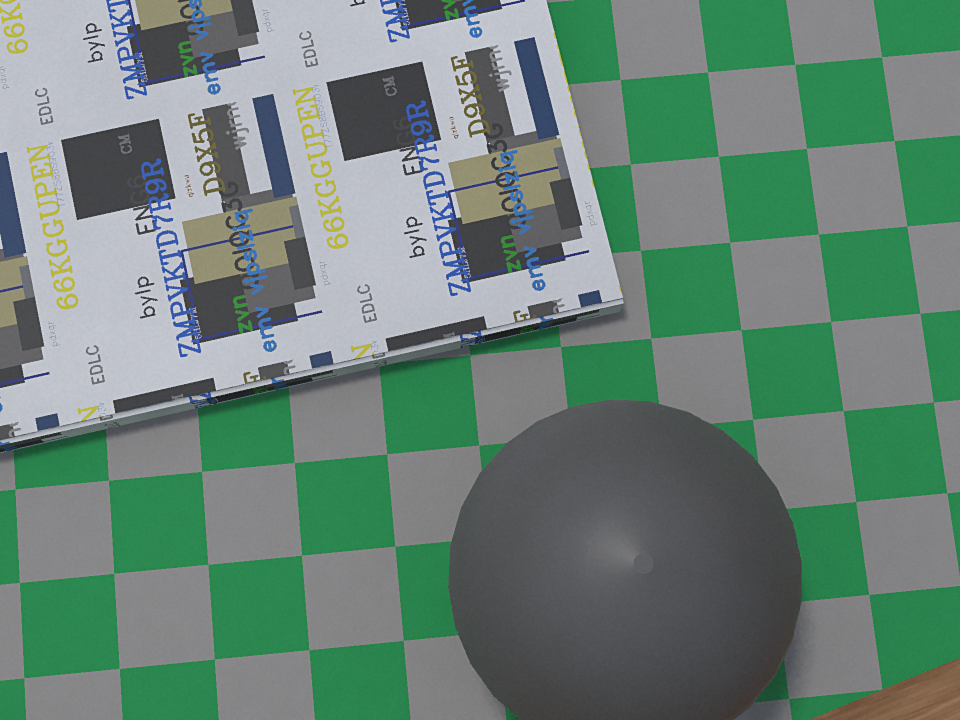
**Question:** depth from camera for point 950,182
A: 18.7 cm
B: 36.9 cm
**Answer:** B

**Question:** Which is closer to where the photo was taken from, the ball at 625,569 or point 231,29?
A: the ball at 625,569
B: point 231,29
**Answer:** A

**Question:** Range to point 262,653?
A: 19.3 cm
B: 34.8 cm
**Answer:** B

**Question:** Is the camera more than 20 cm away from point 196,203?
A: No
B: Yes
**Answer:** B

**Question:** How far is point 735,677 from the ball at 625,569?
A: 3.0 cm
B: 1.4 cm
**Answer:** A

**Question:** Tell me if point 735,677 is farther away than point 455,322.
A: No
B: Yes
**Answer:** A

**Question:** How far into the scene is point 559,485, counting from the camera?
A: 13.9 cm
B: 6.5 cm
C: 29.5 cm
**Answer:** C

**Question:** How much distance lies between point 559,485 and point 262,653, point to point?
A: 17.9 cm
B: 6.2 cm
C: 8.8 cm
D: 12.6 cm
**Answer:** C

